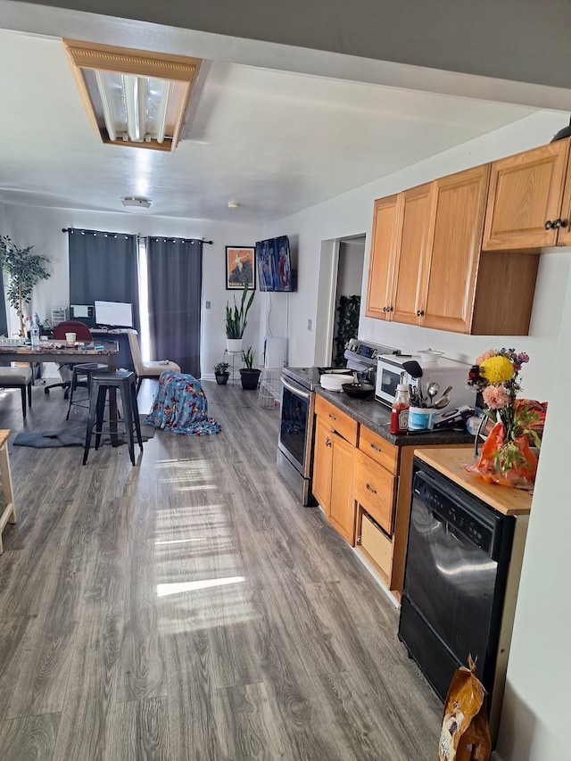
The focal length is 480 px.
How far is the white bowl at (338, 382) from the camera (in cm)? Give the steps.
Endpoints: (319, 380), (352, 382)
Real span ≈ 21.4 cm
Apparent span = √((352 − 319)² + (382 − 380)²) = 33 px
Depth = focal length × real span ÷ apparent span = 480 × 21.4 ÷ 33 = 311.3 cm
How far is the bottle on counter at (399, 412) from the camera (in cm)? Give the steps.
Endpoints: (402, 383), (397, 435)
Real span ≈ 24.5 cm
Apparent span = √((402 − 397)² + (435 − 383)²) = 52 px
Depth = focal length × real span ÷ apparent span = 480 × 24.5 ÷ 52 = 226.2 cm
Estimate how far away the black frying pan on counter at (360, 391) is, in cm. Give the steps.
Endpoints: (342, 390), (374, 391)
Real span ≈ 19.6 cm
Apparent span = √((374 − 342)² + (391 − 390)²) = 32 px
Depth = focal length × real span ÷ apparent span = 480 × 19.6 ÷ 32 = 294.0 cm
